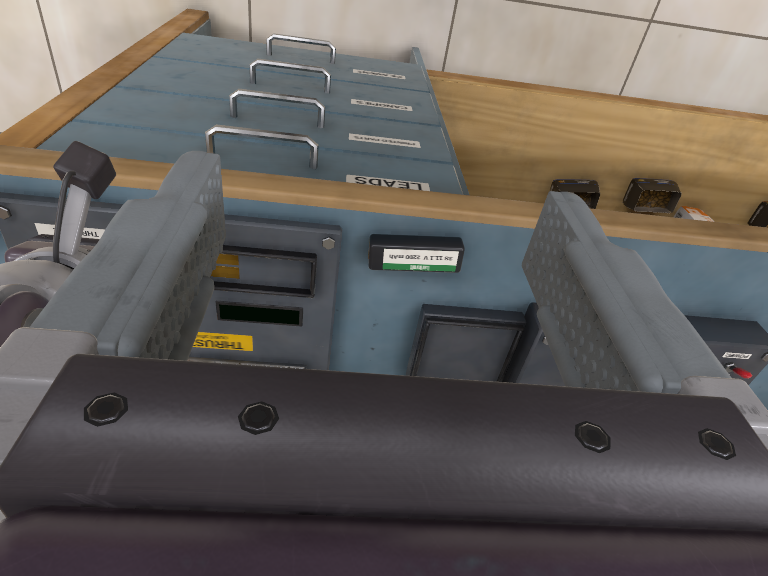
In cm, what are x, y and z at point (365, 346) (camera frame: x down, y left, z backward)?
(7.5, 2.4, -63.6)

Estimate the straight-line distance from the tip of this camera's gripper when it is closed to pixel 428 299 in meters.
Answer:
0.44

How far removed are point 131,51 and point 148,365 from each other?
98.5cm

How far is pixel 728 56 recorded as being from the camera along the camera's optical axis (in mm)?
1268

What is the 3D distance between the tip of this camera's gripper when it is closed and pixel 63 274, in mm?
236

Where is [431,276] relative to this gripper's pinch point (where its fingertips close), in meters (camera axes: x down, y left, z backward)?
(0.009, -0.054, -0.417)

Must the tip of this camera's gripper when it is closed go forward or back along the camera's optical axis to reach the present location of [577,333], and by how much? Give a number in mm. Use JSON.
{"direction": "back", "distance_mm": 28}

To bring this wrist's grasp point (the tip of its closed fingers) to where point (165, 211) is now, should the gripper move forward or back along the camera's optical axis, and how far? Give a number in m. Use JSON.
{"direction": "back", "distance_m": 0.042}

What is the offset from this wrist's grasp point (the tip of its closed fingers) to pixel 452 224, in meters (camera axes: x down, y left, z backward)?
(-0.045, -0.072, -0.374)

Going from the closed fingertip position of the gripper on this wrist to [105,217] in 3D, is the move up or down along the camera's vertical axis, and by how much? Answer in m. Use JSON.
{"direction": "up", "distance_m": 0.047}

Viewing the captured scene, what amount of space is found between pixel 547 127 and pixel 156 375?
1211mm

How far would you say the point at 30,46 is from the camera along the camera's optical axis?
120.3cm

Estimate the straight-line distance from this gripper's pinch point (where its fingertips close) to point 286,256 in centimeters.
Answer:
37.5

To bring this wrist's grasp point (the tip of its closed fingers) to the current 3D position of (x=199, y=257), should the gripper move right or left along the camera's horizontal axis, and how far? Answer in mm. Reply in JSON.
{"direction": "left", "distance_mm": 46}

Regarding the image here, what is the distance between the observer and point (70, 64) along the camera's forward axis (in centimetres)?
123.1

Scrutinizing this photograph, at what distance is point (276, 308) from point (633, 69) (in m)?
1.20

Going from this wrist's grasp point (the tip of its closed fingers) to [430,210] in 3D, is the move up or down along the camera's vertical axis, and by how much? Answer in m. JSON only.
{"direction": "up", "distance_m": 0.058}

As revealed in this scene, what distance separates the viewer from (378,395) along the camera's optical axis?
0.07m

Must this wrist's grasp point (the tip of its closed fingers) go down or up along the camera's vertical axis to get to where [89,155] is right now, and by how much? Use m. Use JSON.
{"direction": "up", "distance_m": 0.060}

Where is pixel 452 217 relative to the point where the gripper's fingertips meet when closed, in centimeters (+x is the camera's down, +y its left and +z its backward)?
(-5.1, -7.2, -36.9)
